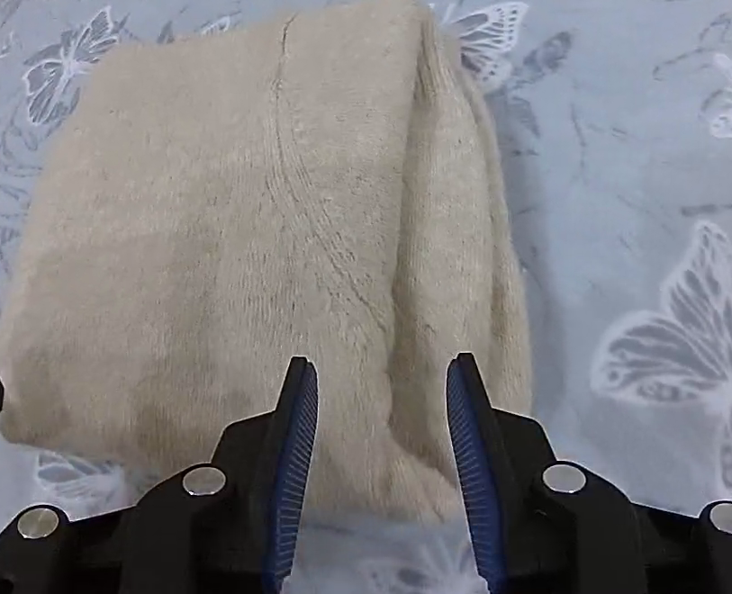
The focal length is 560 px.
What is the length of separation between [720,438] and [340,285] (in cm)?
16.3

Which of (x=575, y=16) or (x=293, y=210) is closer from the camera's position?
(x=293, y=210)

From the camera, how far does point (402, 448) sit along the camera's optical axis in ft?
0.59

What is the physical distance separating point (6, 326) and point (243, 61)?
6.77 inches

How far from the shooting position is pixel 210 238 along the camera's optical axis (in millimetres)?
210

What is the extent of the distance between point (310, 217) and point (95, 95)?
0.17 meters

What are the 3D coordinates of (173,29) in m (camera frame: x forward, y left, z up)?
(0.387, 0.155, 0.208)

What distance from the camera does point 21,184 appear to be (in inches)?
14.62

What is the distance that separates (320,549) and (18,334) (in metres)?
0.16

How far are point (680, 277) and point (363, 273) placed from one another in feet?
0.46

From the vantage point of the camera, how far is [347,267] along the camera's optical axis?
189mm

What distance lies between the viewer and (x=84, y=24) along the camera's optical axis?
44.2cm

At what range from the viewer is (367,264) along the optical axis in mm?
187

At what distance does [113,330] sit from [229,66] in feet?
0.47

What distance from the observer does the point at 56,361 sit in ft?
0.68

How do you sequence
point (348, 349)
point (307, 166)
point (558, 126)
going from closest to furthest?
1. point (348, 349)
2. point (307, 166)
3. point (558, 126)

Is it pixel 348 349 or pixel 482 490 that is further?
pixel 348 349

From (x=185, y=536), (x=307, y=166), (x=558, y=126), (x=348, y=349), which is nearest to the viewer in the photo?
(x=185, y=536)

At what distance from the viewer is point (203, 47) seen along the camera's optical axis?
27.3 centimetres

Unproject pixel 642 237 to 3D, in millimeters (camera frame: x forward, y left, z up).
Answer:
(227, -124, 25)

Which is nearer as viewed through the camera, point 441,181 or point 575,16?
point 441,181

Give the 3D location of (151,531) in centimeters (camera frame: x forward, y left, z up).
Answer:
(6.8, 2.9, -3.3)

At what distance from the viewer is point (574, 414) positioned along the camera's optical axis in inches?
8.32
